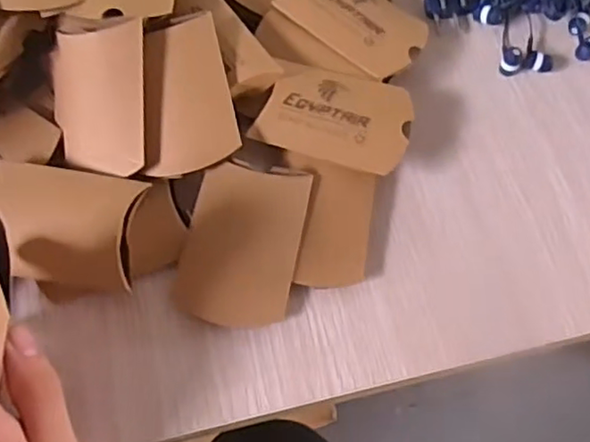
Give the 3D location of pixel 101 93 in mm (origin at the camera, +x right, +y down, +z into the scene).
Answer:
(-101, -67, 333)

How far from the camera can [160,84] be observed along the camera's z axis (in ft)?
1.087

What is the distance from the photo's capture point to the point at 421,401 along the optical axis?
1010 mm

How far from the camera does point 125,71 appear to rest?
0.326 meters

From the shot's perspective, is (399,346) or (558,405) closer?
(399,346)

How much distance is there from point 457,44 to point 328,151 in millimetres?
130

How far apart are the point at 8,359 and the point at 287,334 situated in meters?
0.126

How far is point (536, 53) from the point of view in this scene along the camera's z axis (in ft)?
1.266

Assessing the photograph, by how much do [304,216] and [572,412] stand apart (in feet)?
2.862

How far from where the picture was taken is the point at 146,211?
318mm

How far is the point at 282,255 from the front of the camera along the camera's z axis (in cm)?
31.9

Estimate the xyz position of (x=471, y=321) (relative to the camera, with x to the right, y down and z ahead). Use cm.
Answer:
(9.2, 5.2, 32.3)

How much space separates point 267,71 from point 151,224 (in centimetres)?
10.4

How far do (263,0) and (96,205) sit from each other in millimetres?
162

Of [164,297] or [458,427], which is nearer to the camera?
[164,297]

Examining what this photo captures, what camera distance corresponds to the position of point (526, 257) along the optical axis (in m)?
0.338

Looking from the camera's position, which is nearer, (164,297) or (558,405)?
(164,297)

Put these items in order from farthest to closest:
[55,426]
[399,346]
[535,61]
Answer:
[535,61] > [399,346] > [55,426]

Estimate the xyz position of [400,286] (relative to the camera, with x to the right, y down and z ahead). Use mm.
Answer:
(56, 35, 329)

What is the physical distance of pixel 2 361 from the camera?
0.847 ft

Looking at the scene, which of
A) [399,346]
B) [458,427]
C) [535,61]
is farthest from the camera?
[458,427]

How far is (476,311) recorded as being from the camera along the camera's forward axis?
325mm

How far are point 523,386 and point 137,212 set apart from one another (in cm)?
87.6
